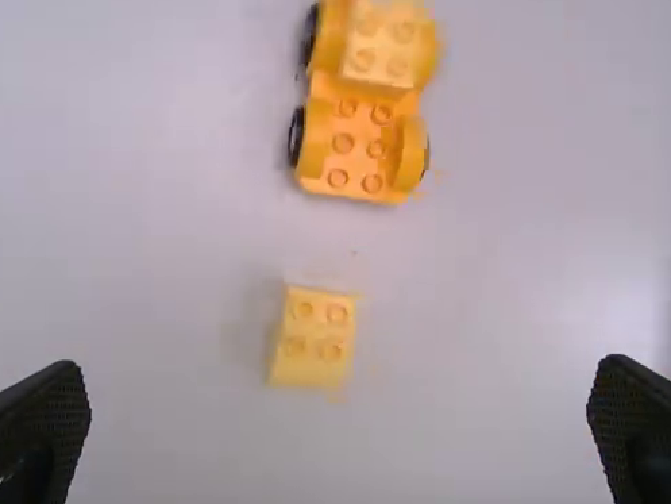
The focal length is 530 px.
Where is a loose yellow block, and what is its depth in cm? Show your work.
Pixel: (316, 338)
Endpoints: (306, 387), (317, 289)
Apparent span = √((317 - 306)² + (387 - 289)²) = 99 px
Real span ≈ 4.3 cm
Depth = focal length × real span / apparent span = 530 × 4.3 / 99 = 23.0 cm
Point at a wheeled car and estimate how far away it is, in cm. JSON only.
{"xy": [361, 126], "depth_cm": 23.8}
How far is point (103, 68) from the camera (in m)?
0.23
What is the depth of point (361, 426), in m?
0.25
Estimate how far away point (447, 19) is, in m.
0.27
